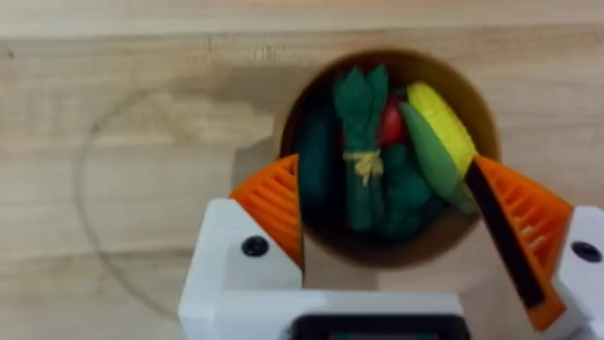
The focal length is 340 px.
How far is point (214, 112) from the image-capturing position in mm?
283

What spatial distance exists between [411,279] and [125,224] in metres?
0.246

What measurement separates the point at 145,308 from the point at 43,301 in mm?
79

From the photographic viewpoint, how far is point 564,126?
1.027 ft

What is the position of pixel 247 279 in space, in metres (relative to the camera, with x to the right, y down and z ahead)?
(-0.015, 0.031, 0.103)

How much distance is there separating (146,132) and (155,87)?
37mm

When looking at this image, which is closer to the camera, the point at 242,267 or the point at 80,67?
the point at 242,267

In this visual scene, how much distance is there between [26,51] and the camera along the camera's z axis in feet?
0.880

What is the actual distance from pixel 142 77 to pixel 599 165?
16.25 inches

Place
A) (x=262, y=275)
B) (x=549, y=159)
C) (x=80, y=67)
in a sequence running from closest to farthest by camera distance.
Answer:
(x=262, y=275)
(x=80, y=67)
(x=549, y=159)

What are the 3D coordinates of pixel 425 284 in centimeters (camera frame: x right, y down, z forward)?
(11.1, 9.8, 30.4)

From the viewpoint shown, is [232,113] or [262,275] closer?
[262,275]

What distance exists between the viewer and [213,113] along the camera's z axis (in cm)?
28.3

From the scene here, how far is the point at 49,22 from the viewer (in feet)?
0.882

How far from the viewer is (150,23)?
27.6 centimetres

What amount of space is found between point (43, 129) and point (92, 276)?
12.3 cm

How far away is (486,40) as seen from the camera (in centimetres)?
30.2

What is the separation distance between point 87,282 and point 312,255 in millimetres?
185

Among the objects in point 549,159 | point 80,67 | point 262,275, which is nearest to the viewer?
point 262,275

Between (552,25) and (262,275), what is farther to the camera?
(552,25)

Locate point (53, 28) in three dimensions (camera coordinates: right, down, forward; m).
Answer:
(-0.193, -0.113, 0.269)

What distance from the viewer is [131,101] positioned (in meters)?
0.277

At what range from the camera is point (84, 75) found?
27.3 cm
